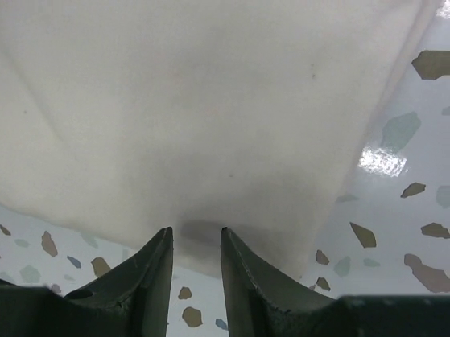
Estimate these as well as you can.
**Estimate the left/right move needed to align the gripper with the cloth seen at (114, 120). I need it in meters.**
left 0.038 m

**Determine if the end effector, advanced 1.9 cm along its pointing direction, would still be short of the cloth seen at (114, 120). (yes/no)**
yes

